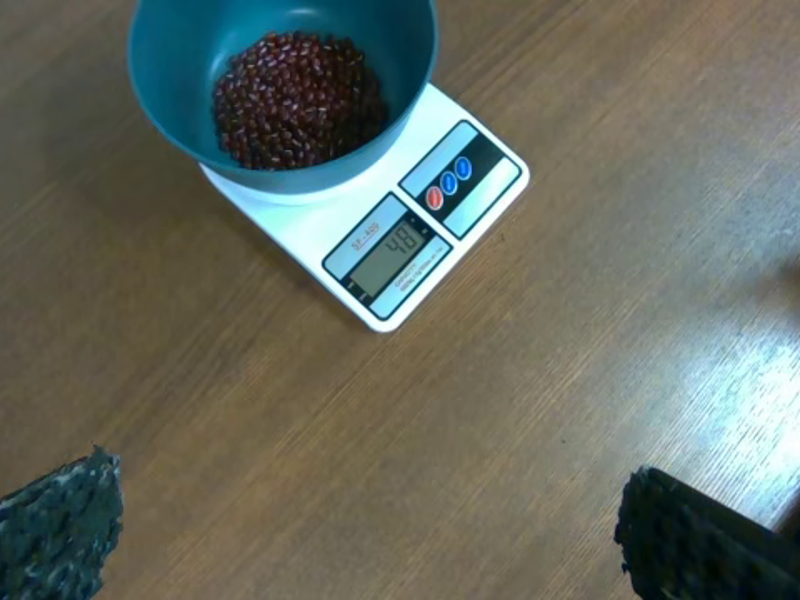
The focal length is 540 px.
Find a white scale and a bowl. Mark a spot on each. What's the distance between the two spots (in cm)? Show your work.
White scale: pixel (380, 232), depth: about 35.0 cm
Bowl: pixel (187, 32), depth: about 33.1 cm
Gap in the image plane: about 17.0 cm
Depth gap = 35.0 - 33.1 = 1.9 cm
Total distance = sqrt(gap in the image plane^2 + depth gap^2) = sqrt(17.0^2 + 1.9^2) = 17.1 cm
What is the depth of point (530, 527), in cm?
32.3
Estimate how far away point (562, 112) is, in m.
0.394
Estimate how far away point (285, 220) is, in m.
0.349
